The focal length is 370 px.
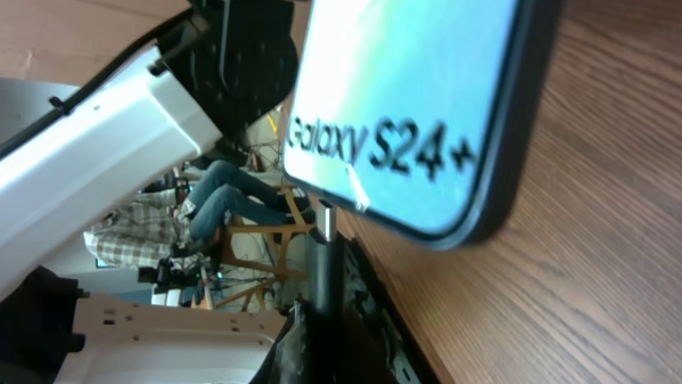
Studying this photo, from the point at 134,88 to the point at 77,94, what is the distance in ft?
0.122

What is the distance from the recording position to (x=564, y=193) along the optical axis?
0.297m

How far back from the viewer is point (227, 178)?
6.820 ft

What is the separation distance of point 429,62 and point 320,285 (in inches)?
2.10

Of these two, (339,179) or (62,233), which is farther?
(62,233)

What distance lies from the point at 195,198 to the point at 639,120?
2070 mm

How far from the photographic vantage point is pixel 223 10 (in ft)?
0.602

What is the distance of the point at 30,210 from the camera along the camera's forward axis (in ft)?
0.620

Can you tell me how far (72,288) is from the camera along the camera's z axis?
0.888 feet

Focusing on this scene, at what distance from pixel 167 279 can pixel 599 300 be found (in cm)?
171.7

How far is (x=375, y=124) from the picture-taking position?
0.060 m

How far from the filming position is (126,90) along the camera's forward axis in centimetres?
19.0

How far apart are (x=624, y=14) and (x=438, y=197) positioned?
311 millimetres

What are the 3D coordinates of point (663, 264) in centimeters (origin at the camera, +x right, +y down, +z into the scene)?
(21.1, 4.8, 24.3)

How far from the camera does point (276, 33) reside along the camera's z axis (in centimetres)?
19.4

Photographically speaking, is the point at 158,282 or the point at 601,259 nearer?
the point at 601,259

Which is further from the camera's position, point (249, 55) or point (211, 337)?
point (211, 337)

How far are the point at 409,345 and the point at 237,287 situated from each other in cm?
208.6

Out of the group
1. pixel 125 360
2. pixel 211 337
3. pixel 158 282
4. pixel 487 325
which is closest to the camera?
pixel 125 360

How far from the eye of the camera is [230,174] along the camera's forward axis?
2091mm

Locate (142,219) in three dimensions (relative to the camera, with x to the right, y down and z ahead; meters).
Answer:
(-1.034, 0.142, 1.908)

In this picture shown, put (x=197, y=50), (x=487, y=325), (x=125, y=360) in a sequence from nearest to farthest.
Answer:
(x=197, y=50)
(x=125, y=360)
(x=487, y=325)

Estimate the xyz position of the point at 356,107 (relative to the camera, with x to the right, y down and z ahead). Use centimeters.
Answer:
(0.3, -1.5, 6.7)
